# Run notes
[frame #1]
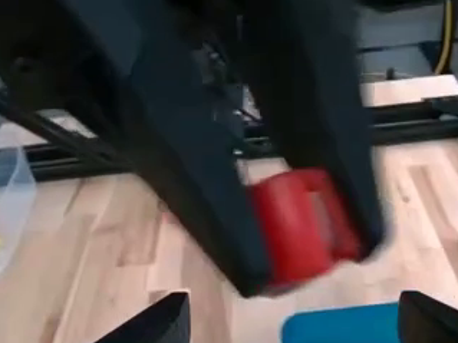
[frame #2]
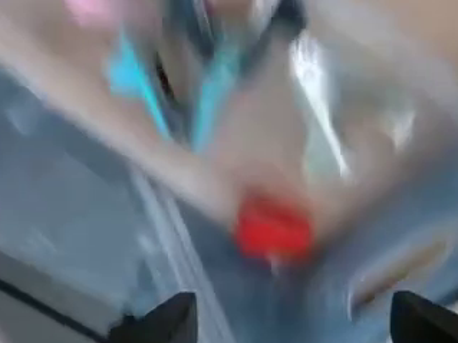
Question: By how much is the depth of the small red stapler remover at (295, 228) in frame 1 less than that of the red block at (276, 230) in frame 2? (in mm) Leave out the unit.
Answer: 190

